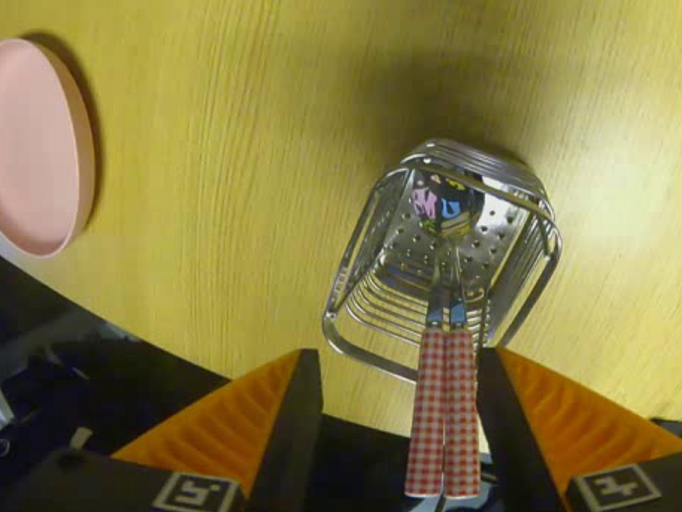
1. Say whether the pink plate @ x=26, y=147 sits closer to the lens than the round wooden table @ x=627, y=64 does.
nope
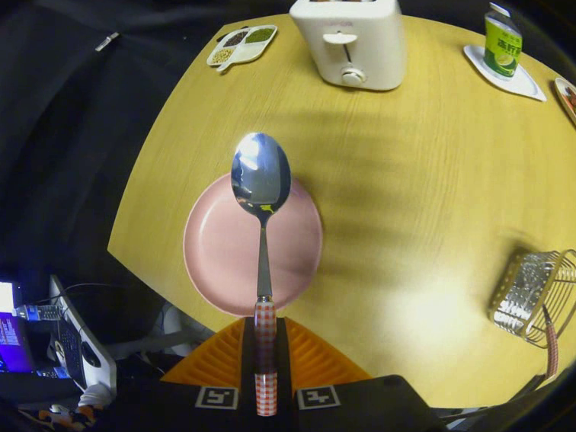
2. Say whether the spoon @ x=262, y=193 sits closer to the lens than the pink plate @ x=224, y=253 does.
yep
